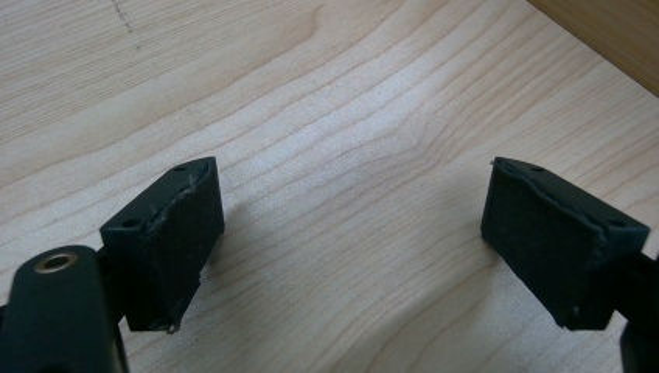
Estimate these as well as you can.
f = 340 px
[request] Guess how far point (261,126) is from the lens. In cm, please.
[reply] About 11.4cm.
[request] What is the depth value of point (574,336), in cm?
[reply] About 8.8cm.
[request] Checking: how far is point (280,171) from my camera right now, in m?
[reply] About 0.107m.
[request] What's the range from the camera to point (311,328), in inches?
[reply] About 3.5in.
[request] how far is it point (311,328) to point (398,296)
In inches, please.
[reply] About 1.0in.
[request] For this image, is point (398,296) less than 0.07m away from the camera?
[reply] No.
